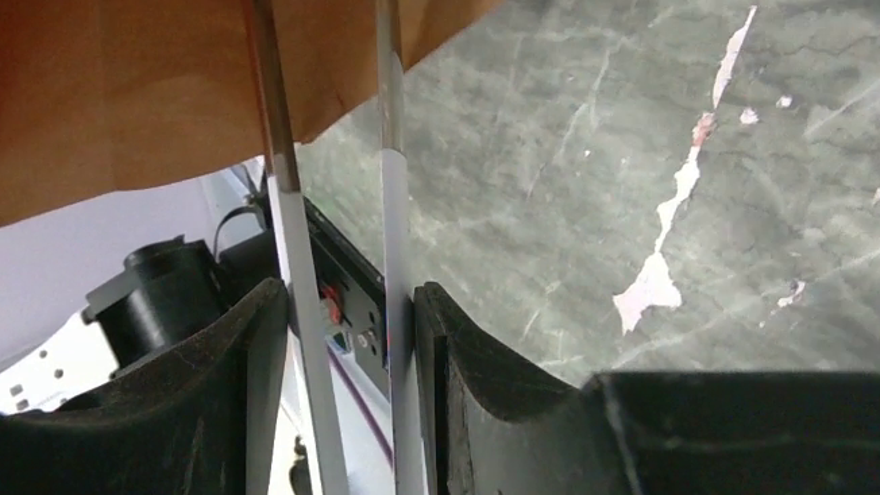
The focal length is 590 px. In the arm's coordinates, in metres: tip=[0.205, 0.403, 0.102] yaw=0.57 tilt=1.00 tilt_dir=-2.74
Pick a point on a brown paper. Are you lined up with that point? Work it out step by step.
Brown paper: at (22, 73)
Where the gripper would land, going straight down: (599, 174)
Error right in the picture ≈ -0.124 m
Error up in the picture ≈ 0.022 m
Picture right, in the arm's axes = (cos(yaw), sin(yaw)) = (cos(0.57), sin(0.57)) = (0.842, 0.540)
Picture up, in the arm's axes = (-sin(yaw), cos(yaw)) = (-0.540, 0.842)
Move = error right × picture right + error up × picture up = -0.124 × (0.842, 0.540) + 0.022 × (-0.540, 0.842) = (-0.116, -0.048) m
Goal = tip + move = (0.205, 0.403) + (-0.116, -0.048) = (0.089, 0.355) m
Length of the move = √((-0.116)² + (-0.048)²) = 0.126 m
Lined up (within 0.02 m)? 0.126 ≥ 0.02, so no
